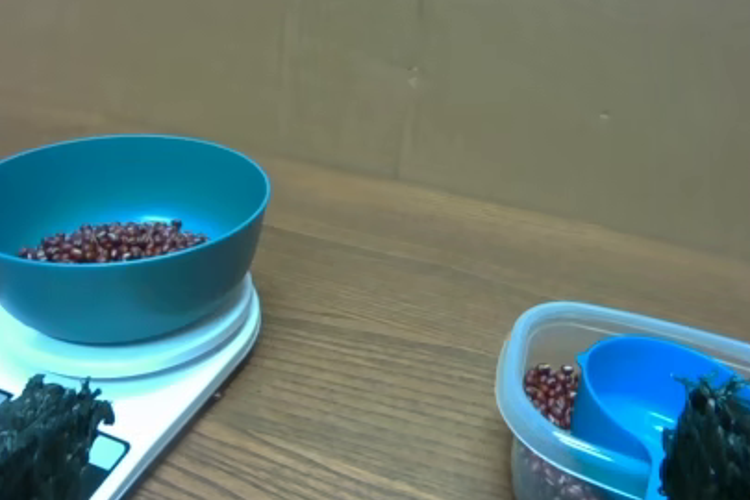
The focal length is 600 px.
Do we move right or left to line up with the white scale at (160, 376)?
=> The answer is left.
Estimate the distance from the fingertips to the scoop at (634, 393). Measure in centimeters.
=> Distance is 26.2 cm.
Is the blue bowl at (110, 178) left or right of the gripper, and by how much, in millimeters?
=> From here, 191 mm left.
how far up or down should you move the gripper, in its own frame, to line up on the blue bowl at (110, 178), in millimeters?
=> Go 87 mm down.
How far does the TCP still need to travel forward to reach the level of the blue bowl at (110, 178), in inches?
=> 12.0 in or so.
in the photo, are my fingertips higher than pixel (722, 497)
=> Yes.
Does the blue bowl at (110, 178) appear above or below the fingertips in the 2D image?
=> The blue bowl at (110, 178) appears above the fingertips in the 2D image.
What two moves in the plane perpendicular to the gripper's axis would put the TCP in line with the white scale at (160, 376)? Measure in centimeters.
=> Move 12.2 cm left and 14.8 cm down.
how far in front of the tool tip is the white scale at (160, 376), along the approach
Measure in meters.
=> The white scale at (160, 376) is 0.178 m ahead.
